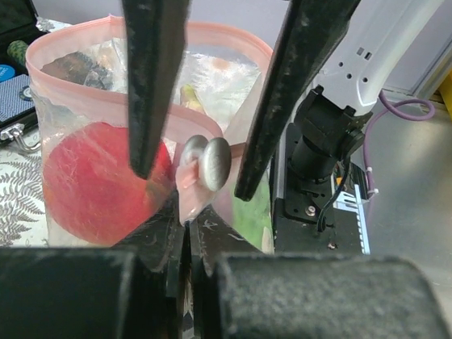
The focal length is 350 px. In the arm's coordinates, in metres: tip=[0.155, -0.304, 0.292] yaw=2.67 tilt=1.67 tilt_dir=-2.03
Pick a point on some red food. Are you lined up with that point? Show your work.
Red food: pixel (102, 201)
Going straight down, the gripper lands: below the image
Error right in the image ≈ -0.041 m
Error up in the image ≈ 0.012 m
Image right, in the arm's axes = (cos(yaw), sin(yaw)) = (cos(2.67), sin(2.67)) = (-0.891, 0.454)
Image up, in the arm's axes = (-sin(yaw), cos(yaw)) = (-0.454, -0.891)
Move = error right × image right + error up × image up = -0.041 × (-0.891, 0.454) + 0.012 × (-0.454, -0.891) = (0.031, -0.029) m
Goal = tip + move = (0.155, -0.304) + (0.031, -0.029) = (0.186, -0.333) m
Length of the move = √(0.031² + (-0.029)²) = 0.042 m
Lined up (within 0.02 m)? 0.042 ≥ 0.02, so no
